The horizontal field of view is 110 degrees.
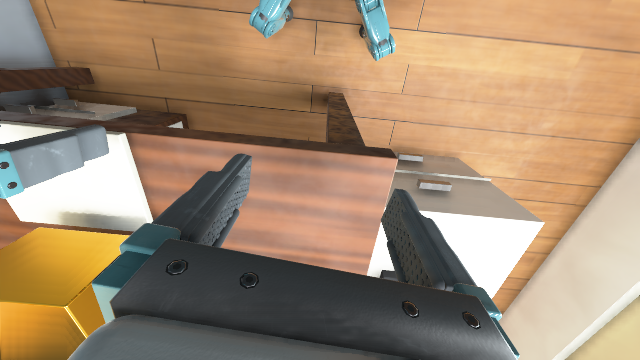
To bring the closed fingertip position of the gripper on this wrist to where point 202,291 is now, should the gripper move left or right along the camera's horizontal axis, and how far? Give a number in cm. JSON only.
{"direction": "left", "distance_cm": 2.7}

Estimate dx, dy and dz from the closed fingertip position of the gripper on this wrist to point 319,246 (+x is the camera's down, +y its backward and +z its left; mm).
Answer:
(89, -170, 1)

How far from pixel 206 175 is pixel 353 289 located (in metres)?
0.09

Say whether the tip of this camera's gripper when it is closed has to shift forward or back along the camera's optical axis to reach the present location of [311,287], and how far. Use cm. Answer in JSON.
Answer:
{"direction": "back", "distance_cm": 9.4}

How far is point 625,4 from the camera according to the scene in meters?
0.77

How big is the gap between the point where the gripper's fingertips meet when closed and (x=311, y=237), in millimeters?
179

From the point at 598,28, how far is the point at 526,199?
72.4 centimetres

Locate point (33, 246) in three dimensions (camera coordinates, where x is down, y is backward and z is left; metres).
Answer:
(0.070, -0.239, 0.304)

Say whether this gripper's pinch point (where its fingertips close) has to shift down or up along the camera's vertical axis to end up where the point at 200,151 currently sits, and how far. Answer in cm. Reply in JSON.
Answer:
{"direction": "up", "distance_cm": 4.0}

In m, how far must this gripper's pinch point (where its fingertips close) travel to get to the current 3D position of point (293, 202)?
0.14

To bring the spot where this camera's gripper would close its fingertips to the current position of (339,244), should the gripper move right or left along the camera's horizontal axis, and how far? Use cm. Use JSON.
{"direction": "right", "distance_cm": 2.7}

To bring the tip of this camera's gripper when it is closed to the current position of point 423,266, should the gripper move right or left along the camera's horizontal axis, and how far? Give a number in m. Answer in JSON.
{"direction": "right", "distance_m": 0.045}

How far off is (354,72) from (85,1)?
102.4cm

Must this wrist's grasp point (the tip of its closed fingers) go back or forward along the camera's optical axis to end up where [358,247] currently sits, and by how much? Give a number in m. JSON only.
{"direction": "forward", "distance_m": 0.168}

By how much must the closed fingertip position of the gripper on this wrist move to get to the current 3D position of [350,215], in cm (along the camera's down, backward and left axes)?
(4.0, -14.2, -4.0)

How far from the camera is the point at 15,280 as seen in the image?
205mm

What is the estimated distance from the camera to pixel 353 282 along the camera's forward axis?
6.4cm

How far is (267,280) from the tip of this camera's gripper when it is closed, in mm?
98

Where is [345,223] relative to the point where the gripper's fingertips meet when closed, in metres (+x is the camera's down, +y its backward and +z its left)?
(0.052, -0.149, -0.034)

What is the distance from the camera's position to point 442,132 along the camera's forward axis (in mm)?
999
